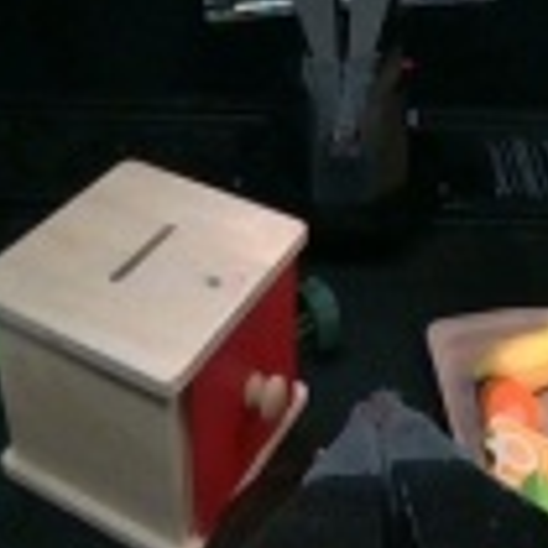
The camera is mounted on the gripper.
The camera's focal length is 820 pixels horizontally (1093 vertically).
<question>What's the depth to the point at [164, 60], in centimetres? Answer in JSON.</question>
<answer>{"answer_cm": 85}</answer>
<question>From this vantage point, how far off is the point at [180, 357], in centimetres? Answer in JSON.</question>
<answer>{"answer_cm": 42}</answer>
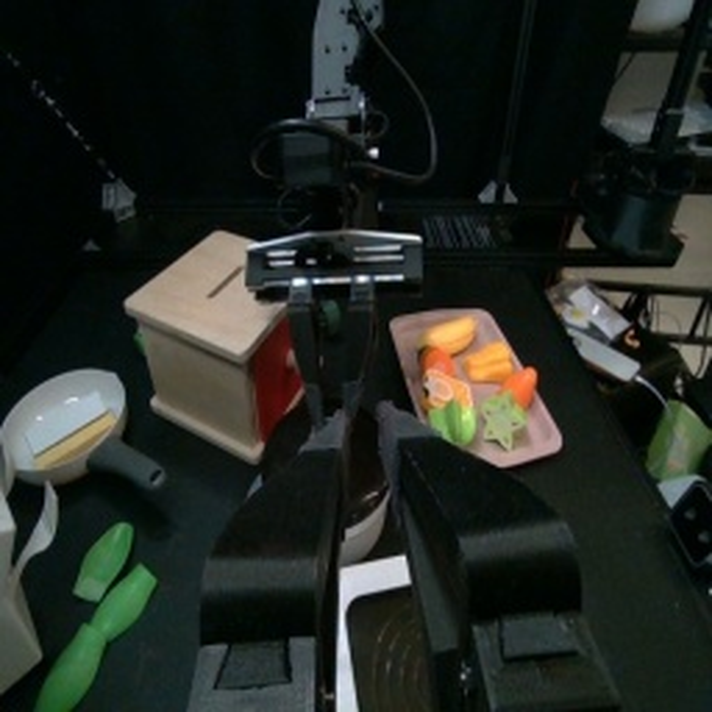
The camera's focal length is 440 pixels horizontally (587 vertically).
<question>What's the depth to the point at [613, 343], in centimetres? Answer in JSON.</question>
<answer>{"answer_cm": 80}</answer>
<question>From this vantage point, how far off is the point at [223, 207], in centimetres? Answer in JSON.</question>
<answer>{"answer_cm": 78}</answer>
